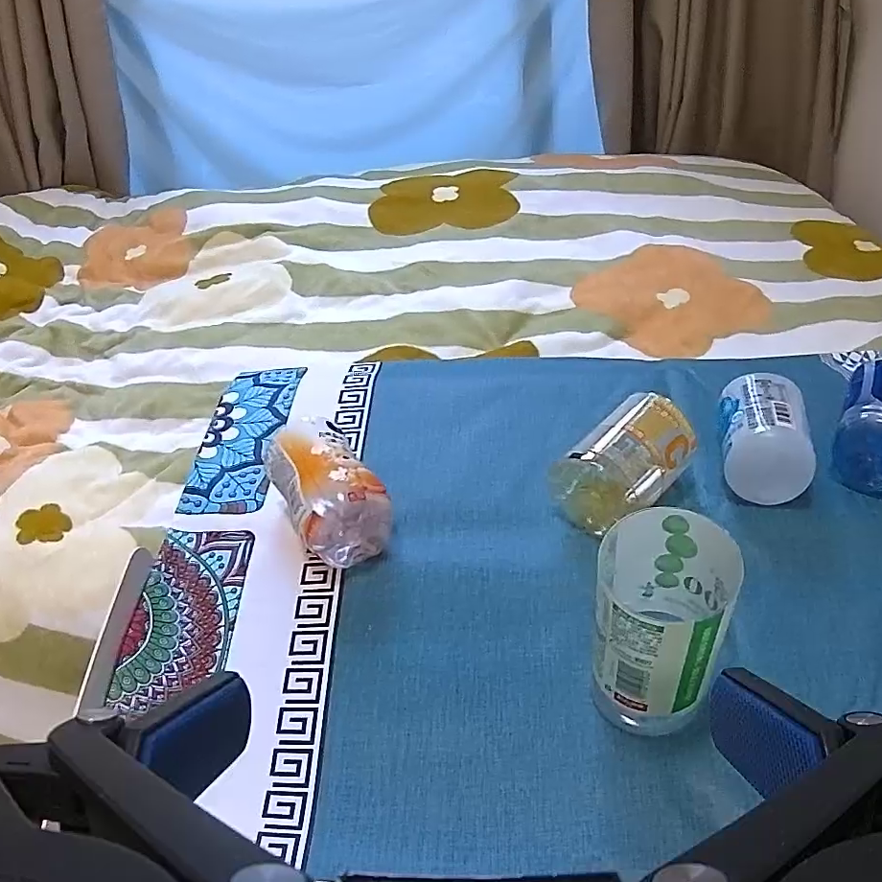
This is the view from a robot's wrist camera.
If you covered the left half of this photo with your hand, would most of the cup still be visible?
yes
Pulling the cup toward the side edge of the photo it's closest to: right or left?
right
